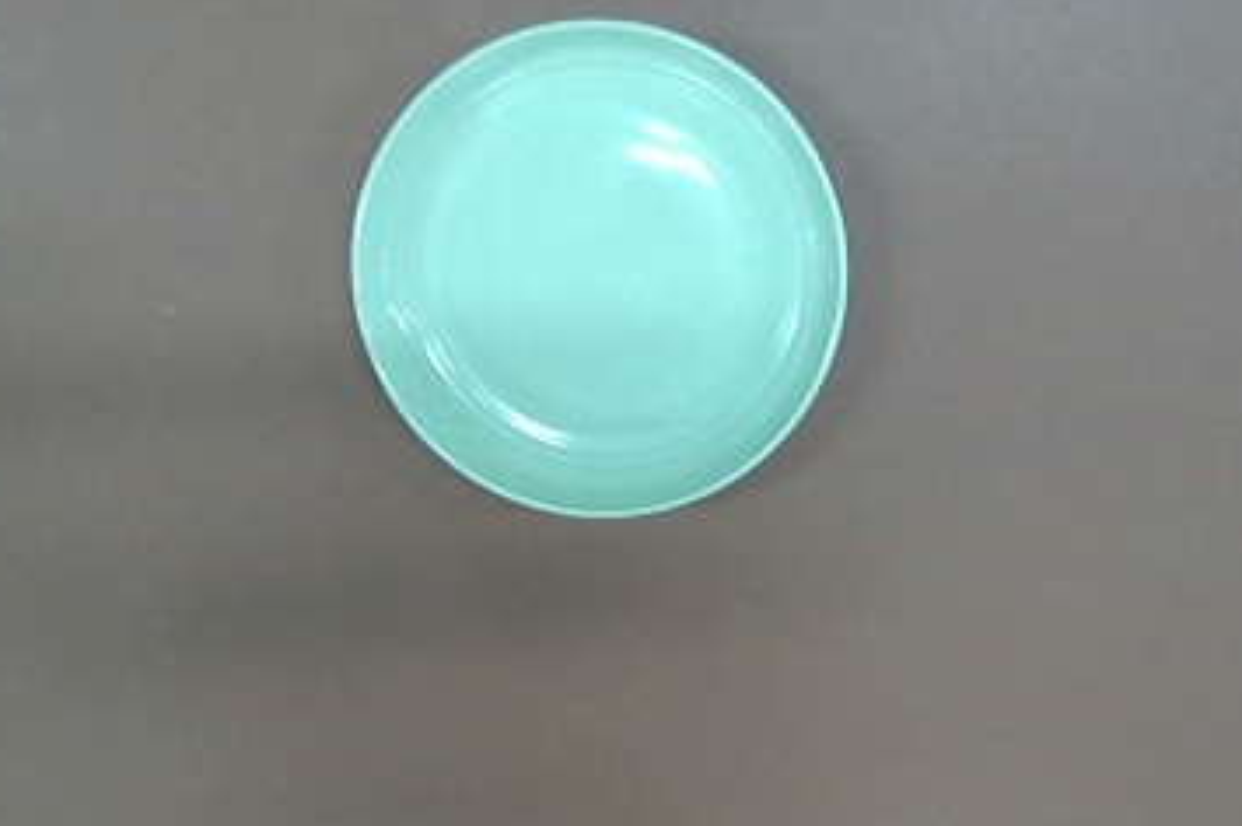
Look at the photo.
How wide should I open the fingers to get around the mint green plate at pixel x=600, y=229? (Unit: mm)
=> 196
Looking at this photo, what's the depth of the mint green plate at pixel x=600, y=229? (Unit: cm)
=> 55.6
